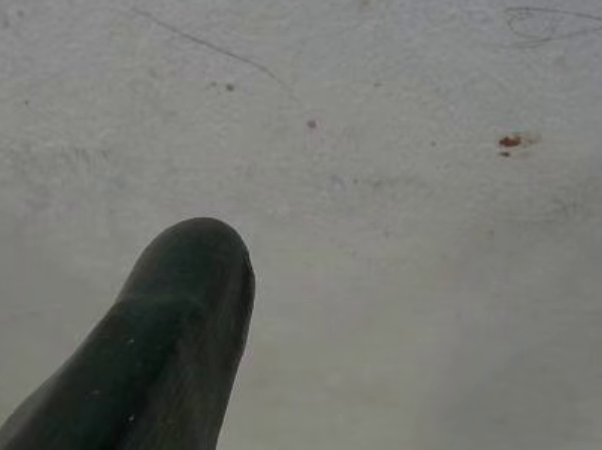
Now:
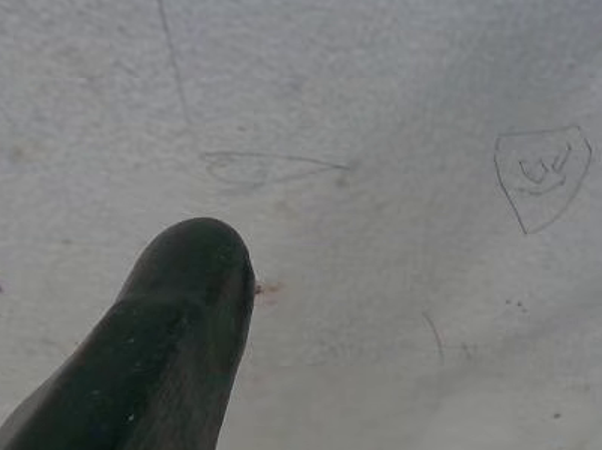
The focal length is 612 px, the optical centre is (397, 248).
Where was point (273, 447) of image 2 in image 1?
[489, 304]
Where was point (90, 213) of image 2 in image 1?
[404, 59]
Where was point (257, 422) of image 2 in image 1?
[482, 276]
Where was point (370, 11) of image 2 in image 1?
out of view
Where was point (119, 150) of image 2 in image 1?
[442, 2]
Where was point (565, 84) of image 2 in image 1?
out of view
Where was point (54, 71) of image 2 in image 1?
out of view
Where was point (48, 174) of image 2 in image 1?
[382, 22]
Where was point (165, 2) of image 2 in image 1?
out of view
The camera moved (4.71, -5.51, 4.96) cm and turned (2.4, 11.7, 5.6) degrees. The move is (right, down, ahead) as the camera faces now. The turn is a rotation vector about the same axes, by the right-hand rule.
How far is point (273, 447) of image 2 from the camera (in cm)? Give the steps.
Same point in image 1: (489, 304)
Lens distortion: small
Without the rotation = (489, 304) rotated by (-2.4, -11.7, -5.6) degrees = (370, 326)
Disparity in y = 326 - 447 = -121 px
Pixels from centre = 326 - 248 = 78 px
Depth = (focal length · move down - pixels from centre · move ahead) / disparity = (612 · (-5.51) - 78 · 4.96) / (-121) = (-3372.12 - 386.88) / (-121) = -3759 / (-121) = 31.1 cm
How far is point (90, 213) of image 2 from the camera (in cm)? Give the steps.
Same point in image 1: (404, 59)
Lens distortion: small
Without the rotation = (404, 59) rotated by (-2.4, -11.7, -5.6) degrees = (261, 89)
Disparity in x = 261 - 90 = 171 px
Pixels from centre = 261 - 397 = -136 px
Depth = (focal length · move right - pixels from centre · move ahead) / disparity = (612 · 4.71 - (-136) · 4.96) / 171 = (2882.52 - (-674.56)) / 171 = 3557.08 / 171 = 20.8 cm
